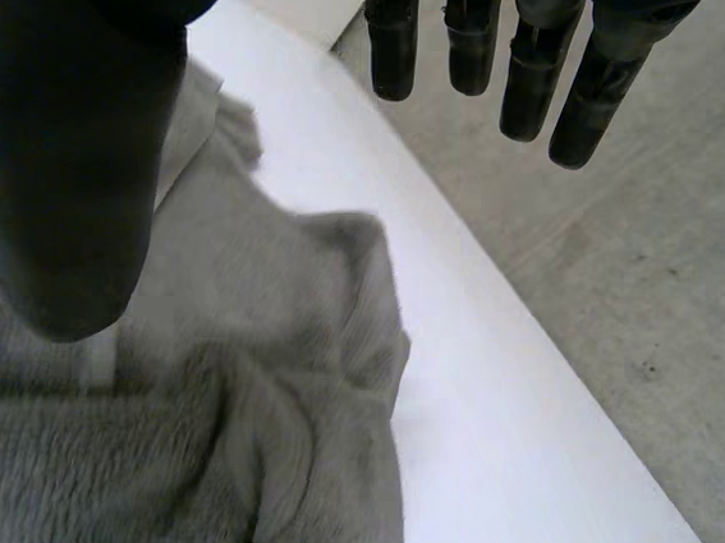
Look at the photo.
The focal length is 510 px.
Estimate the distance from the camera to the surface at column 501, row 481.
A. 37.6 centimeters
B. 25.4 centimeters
A.

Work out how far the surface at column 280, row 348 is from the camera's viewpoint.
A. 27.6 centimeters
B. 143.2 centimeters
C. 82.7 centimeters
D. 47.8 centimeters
A.

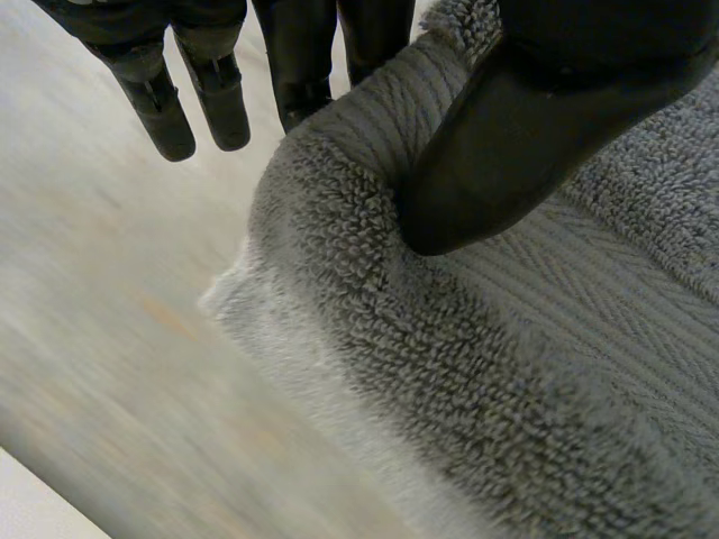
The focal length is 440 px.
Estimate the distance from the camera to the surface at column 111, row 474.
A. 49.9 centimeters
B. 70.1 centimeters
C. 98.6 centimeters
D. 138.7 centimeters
A.

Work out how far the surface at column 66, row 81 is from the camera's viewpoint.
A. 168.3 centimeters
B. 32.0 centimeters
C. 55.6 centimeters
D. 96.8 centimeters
C.

